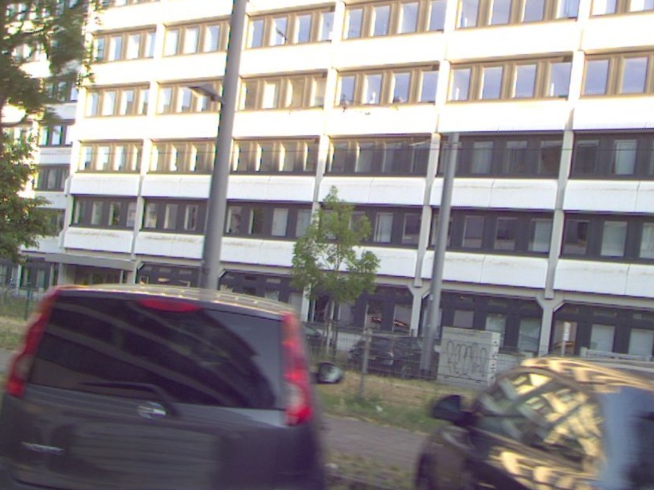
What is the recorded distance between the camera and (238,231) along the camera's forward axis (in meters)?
41.5

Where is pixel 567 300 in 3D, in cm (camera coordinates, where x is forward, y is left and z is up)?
(3170, -978, -218)

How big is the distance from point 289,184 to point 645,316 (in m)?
17.9

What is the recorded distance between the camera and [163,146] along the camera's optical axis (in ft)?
149

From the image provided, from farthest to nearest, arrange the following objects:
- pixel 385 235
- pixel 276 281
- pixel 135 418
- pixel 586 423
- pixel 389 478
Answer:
pixel 276 281 → pixel 385 235 → pixel 389 478 → pixel 135 418 → pixel 586 423

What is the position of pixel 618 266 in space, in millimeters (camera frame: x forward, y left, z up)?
(30783, -11483, -807)

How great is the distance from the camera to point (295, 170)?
40108mm

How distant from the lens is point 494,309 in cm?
3352

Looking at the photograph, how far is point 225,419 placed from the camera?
3394mm

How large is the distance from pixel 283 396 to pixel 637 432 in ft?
5.29

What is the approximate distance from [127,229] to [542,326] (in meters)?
25.0

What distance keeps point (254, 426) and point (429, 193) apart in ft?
107

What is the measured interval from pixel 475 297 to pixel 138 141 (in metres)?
22.7

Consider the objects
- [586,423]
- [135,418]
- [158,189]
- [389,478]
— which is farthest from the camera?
[158,189]

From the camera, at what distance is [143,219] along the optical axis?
1785 inches

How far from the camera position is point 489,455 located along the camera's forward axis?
3619mm

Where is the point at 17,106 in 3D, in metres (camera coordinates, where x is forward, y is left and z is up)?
(6.68, 2.53, 1.08)

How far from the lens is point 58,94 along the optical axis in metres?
6.54

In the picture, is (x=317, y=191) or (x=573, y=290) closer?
(x=573, y=290)

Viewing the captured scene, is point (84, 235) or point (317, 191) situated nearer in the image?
point (317, 191)

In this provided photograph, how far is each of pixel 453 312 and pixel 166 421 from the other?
3186 centimetres

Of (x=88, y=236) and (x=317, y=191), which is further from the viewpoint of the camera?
(x=88, y=236)

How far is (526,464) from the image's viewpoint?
3.14m
